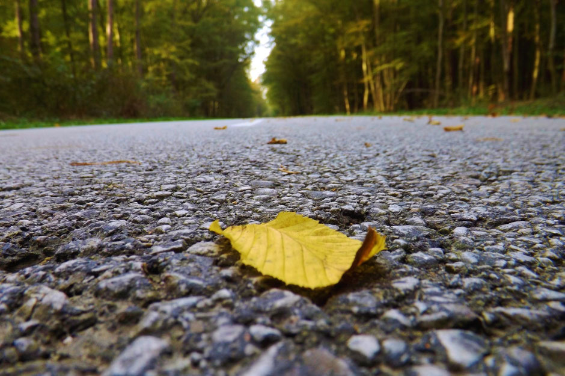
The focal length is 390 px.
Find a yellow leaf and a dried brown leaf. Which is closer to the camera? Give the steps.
Yellow leaf: pixel (300, 249), depth ≈ 15.0 cm
Dried brown leaf: pixel (101, 163), depth ≈ 36.0 cm
Depths: 15.0 < 36.0
Answer: yellow leaf
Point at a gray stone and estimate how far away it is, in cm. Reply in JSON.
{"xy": [461, 347], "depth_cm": 11.6}
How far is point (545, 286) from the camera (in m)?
0.138
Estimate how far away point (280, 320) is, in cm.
12.4
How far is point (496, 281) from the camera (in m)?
0.142
